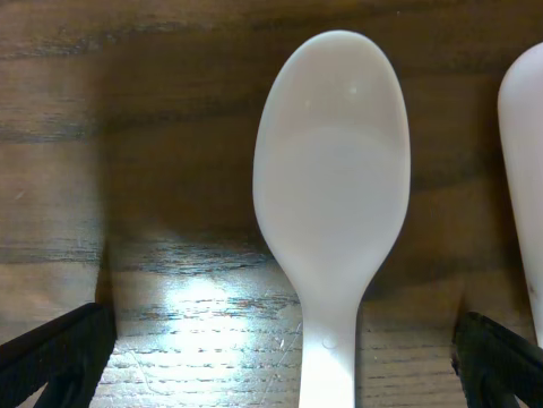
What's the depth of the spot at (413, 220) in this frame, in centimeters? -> Approximately 8.8 centimeters.
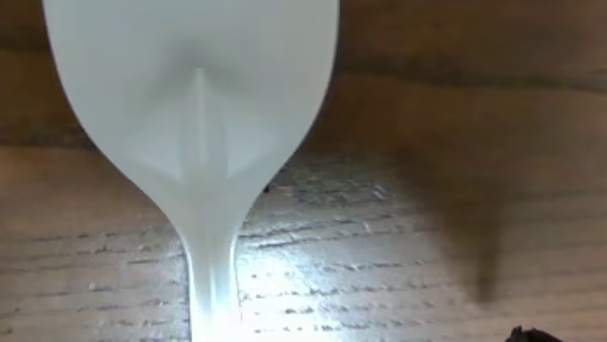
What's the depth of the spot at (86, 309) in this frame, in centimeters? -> Approximately 9.8 centimeters.
